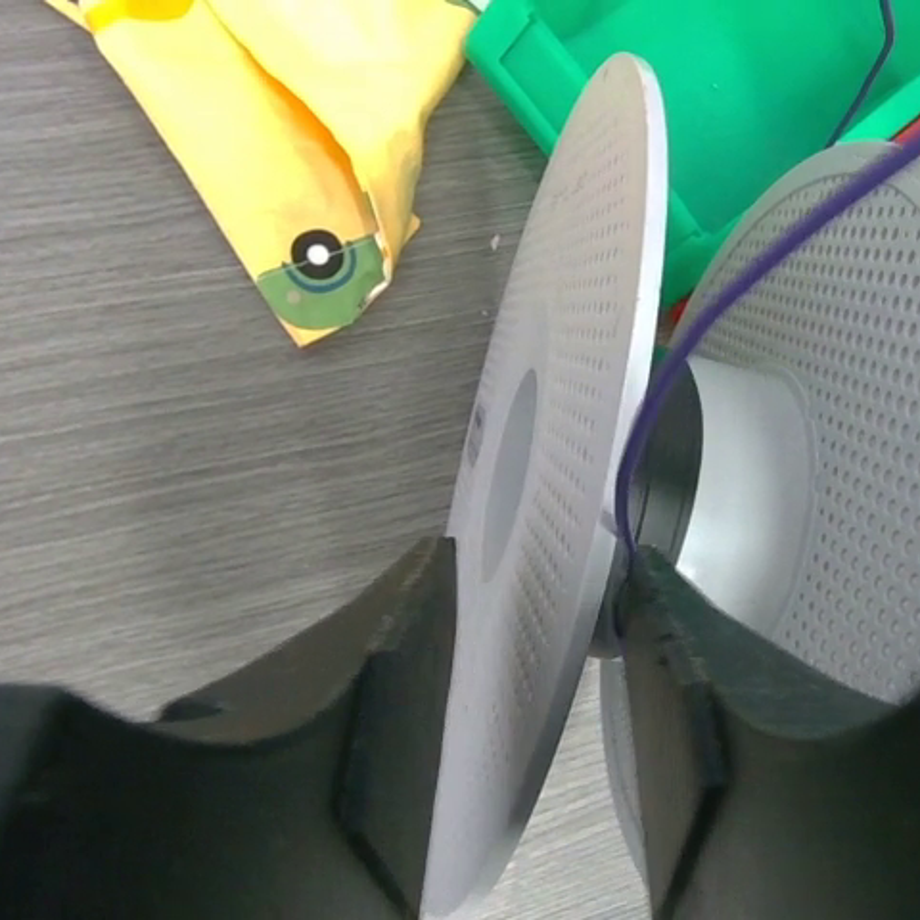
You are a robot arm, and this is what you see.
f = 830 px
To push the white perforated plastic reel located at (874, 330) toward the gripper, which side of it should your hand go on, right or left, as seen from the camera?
right
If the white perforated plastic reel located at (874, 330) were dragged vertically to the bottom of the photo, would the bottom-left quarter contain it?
no
